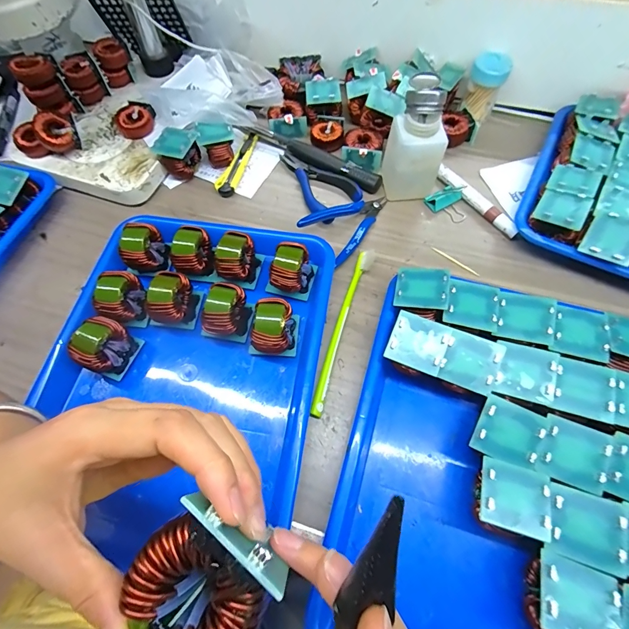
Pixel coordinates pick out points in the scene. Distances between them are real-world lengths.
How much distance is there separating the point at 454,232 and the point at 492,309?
5.64 inches

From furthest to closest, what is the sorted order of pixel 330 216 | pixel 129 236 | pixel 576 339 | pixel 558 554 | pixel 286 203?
pixel 286 203
pixel 330 216
pixel 129 236
pixel 576 339
pixel 558 554

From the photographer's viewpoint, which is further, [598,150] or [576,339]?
[598,150]

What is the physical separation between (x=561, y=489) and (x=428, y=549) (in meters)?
0.108

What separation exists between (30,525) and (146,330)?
0.253 metres

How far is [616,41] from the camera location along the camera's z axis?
422 mm

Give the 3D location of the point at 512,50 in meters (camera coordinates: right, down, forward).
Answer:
(0.251, -0.334, 0.452)

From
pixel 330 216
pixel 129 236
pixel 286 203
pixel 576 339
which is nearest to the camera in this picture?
pixel 576 339

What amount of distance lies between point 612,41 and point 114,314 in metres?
0.636

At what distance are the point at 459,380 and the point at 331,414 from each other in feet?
0.380

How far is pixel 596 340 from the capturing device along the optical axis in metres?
0.303

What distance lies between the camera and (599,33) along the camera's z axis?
1.377ft

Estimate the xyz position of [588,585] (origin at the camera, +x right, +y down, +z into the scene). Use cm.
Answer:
(17.8, 17.7, 22.6)

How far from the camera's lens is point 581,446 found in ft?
0.865

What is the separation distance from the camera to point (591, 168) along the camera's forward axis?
39.6 cm

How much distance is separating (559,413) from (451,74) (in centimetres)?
44.2

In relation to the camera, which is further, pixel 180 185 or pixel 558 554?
pixel 180 185

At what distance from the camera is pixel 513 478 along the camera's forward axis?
0.837 ft

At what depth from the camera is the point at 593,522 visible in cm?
23.9

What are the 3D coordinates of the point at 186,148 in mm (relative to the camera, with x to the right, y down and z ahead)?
(-155, -201, 419)

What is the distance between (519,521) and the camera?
0.797 ft

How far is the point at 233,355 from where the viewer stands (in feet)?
1.128

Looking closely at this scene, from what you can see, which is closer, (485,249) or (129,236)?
(129,236)
